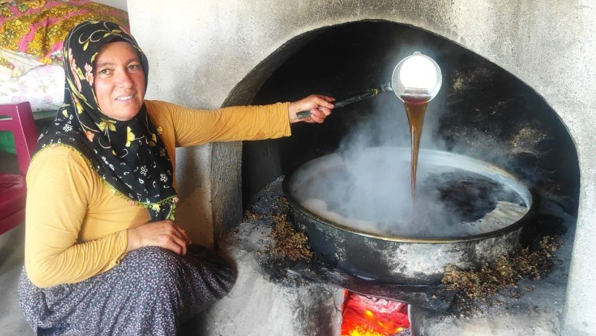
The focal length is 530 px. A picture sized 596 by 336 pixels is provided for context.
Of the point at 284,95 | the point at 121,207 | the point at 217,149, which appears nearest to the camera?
the point at 121,207

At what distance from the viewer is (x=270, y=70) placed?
2.46 metres

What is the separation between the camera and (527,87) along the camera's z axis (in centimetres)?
264

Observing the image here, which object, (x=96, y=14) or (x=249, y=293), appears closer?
(x=249, y=293)

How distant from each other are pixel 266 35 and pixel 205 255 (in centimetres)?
97

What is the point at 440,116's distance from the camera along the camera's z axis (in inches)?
116

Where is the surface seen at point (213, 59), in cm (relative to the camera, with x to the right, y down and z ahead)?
(-36, -46, 229)

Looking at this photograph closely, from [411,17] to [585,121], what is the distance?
0.69 meters

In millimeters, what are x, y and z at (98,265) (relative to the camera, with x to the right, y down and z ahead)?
(-687, 335, 1877)

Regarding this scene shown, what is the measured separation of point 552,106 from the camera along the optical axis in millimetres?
1726

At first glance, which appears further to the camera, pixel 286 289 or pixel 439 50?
pixel 439 50

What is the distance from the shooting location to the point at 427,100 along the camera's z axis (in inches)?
82.4

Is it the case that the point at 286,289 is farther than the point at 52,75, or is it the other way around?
the point at 52,75

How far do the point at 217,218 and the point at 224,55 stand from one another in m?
0.78

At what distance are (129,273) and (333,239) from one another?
775 mm

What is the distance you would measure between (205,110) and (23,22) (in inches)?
61.7

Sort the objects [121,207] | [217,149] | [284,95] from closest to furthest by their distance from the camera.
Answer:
[121,207] < [217,149] < [284,95]

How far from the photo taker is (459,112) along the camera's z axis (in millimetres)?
2892

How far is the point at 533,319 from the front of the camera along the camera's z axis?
1.93 meters

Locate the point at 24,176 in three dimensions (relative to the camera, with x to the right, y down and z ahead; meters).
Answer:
(-1.36, 0.04, 2.73)

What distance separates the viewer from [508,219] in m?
2.17

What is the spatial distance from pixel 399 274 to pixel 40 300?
1352 millimetres

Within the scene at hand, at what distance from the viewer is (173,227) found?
2.03m
